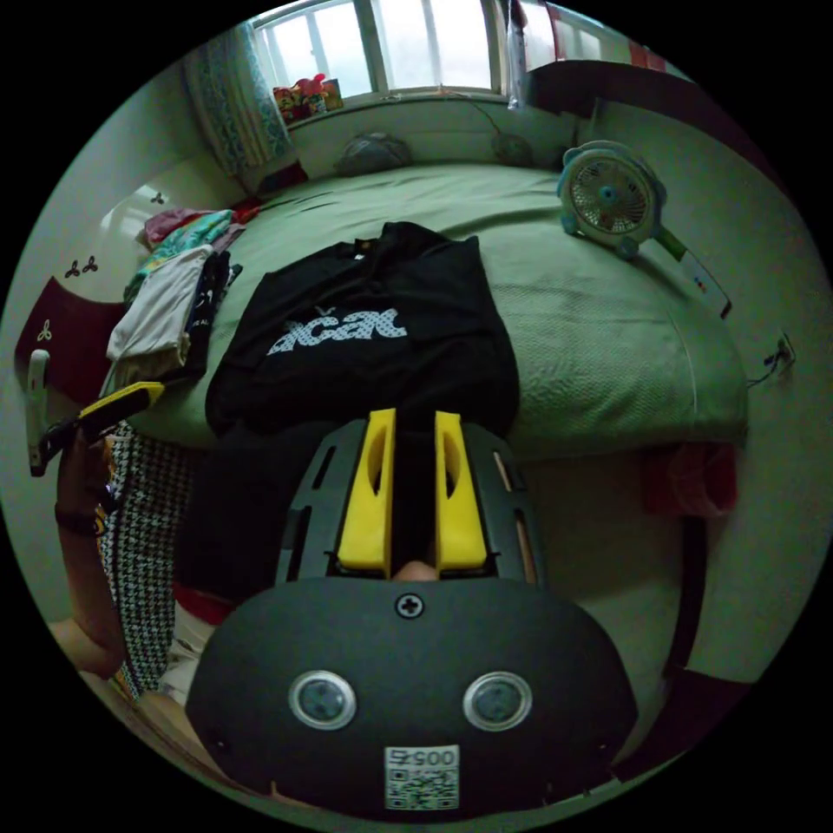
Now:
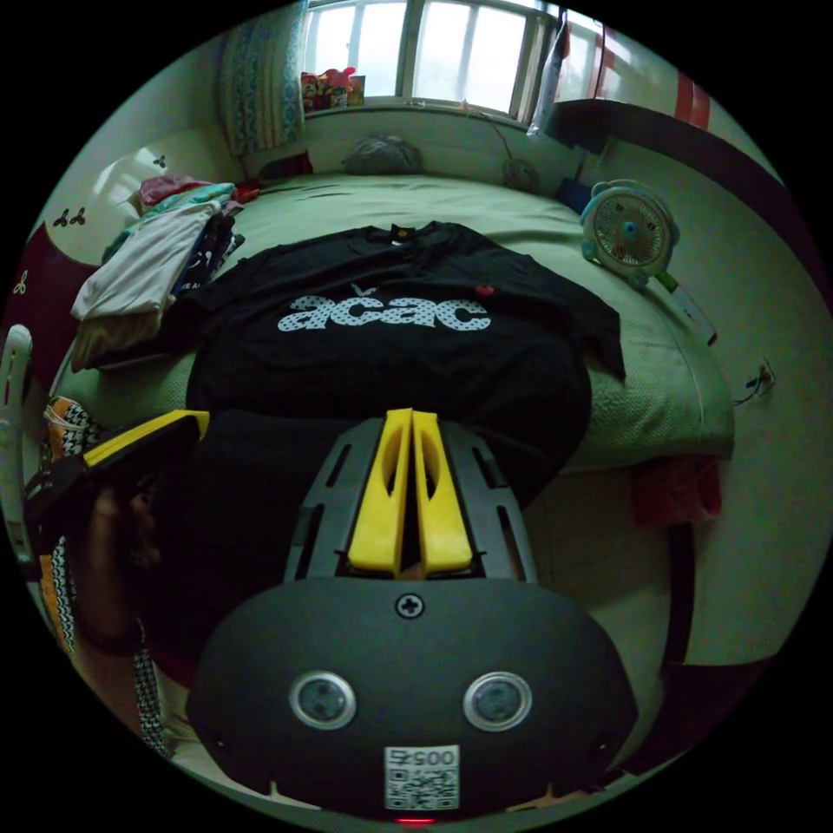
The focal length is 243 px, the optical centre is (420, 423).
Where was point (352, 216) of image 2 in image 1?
[334, 229]
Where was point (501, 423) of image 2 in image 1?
[420, 418]
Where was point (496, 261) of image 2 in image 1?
[448, 258]
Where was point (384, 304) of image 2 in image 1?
[339, 322]
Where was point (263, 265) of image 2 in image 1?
[254, 295]
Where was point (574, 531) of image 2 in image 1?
[572, 516]
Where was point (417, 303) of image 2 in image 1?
[365, 316]
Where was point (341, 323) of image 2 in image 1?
[304, 344]
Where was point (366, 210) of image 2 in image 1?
[347, 220]
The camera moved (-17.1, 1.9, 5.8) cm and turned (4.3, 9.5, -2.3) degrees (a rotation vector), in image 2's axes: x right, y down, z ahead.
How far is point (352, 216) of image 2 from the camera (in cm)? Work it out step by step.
Same point in image 1: (334, 229)
Lens distortion: too large to triangulate
Estimated depth ≈ 56.0 cm
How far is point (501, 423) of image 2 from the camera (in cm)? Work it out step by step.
Same point in image 1: (420, 418)
Lens distortion: small
With the camera's turn undone = (420, 418) rotated by (-4.3, -9.5, 2.3) degrees = (379, 436)
Parallax in x = 379 - 501 = -122 px
Pixels from centre = 379 - 420 = -41 px
Depth = (focal length * move right - pixels from centre * move ahead) / parallax = (243 * (-17.1) - (-41) * 5.8) / (-122) = (-4155.3 - (-237.8)) / (-122) = -3917.5 / (-122) = 32.1 cm
